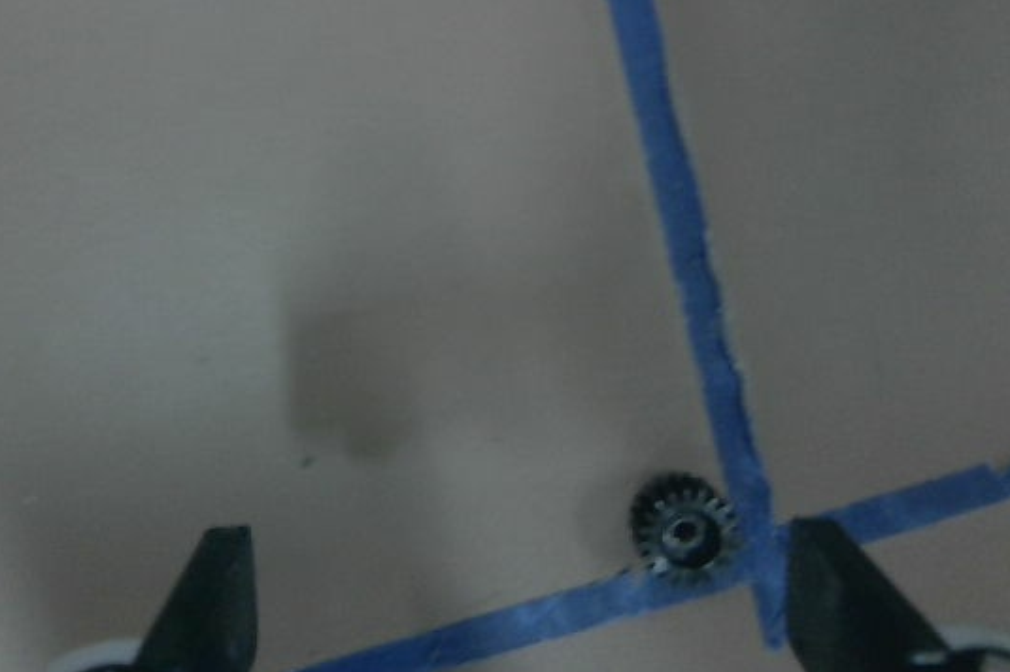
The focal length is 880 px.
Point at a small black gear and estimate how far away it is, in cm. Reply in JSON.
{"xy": [682, 525], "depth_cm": 19.3}
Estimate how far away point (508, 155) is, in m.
0.189
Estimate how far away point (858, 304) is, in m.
0.194
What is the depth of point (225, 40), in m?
0.185
